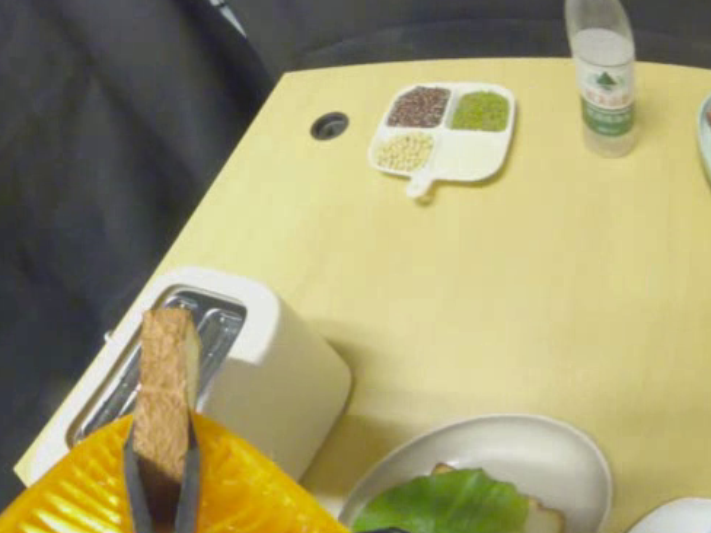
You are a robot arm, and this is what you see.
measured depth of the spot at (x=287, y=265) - 49.3 centimeters.
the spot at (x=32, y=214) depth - 60.5 centimeters.
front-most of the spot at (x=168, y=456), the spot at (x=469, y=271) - The spot at (x=168, y=456).
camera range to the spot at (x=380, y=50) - 69.9 centimeters.
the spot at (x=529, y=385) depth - 34.3 centimeters.
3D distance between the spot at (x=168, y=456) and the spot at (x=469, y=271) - 34.6 centimeters.
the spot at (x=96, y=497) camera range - 8.2 centimeters.
